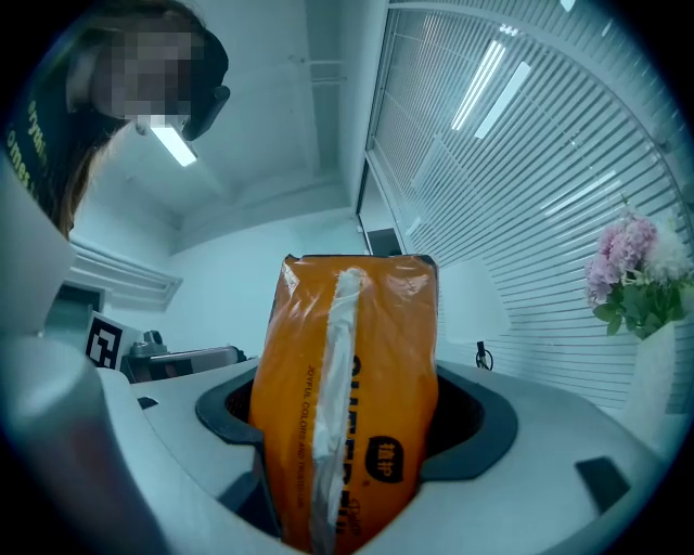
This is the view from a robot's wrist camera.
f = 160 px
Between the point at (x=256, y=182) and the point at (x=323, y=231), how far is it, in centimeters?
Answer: ~160.8 cm
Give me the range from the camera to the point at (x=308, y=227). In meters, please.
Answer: 2.101 m from the camera.
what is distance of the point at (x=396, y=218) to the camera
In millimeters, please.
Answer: Close to 1064 mm.
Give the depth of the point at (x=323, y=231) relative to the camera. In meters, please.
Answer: That's 2.095 m.
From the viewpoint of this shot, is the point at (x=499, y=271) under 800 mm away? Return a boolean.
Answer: True
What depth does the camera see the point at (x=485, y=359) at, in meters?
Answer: I'd say 0.313 m.
